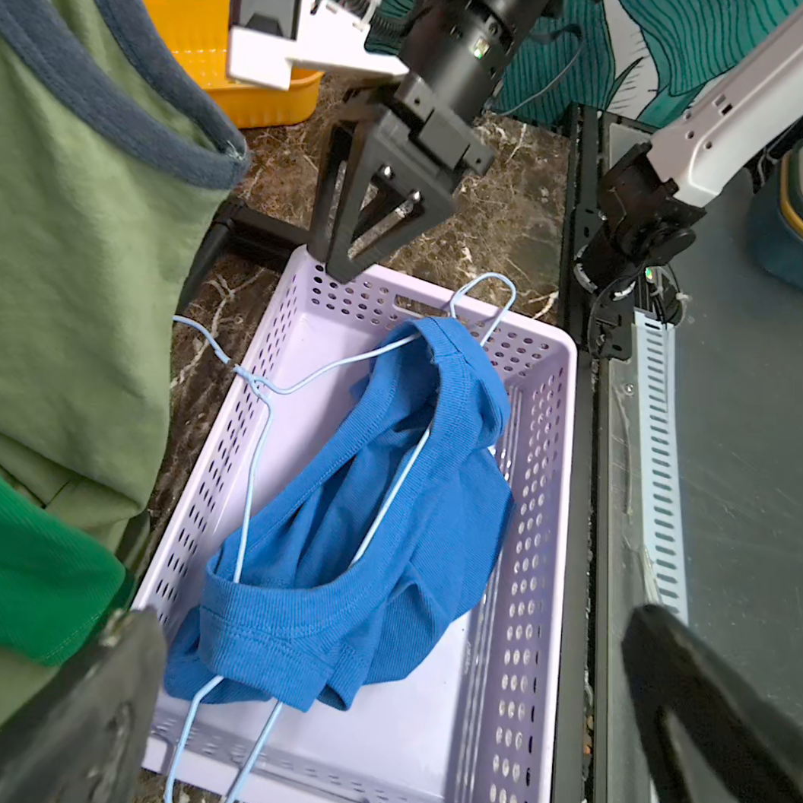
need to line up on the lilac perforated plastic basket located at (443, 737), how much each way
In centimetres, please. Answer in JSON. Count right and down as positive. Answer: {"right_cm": 3.9, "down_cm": 30.6}
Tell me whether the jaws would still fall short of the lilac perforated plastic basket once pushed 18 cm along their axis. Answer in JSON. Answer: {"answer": false}
